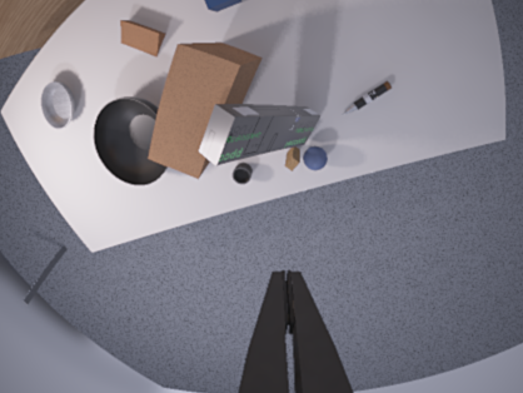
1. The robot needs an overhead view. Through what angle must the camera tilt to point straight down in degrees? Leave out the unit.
34
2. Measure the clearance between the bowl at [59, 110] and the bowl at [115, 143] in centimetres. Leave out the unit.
9
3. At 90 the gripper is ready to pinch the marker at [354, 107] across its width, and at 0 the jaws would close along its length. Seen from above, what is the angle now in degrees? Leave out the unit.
42
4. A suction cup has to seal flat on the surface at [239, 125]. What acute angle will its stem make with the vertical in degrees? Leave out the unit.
59
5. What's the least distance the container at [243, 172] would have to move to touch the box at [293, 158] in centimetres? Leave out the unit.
7
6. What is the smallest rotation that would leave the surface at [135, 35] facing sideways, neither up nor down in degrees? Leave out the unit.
60
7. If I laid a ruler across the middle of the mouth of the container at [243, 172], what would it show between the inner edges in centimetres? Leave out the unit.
3
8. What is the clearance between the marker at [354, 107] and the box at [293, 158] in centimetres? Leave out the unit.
9
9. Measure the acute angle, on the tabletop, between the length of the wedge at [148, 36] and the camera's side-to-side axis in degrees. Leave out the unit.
28
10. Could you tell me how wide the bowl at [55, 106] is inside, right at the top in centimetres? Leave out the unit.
10
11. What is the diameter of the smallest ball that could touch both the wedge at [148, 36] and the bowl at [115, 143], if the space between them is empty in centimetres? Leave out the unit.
7
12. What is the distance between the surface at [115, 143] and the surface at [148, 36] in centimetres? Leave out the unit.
21
